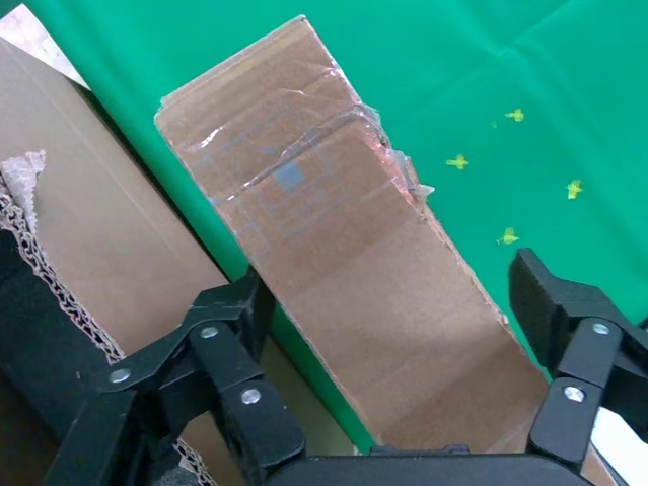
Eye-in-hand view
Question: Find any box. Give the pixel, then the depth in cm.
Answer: 340,223, 12 cm

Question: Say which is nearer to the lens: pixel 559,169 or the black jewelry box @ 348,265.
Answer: black jewelry box not visible

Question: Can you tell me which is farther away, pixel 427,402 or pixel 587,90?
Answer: pixel 587,90

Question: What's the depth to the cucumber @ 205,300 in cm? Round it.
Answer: not found

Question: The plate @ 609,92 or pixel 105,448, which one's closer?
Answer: not visible

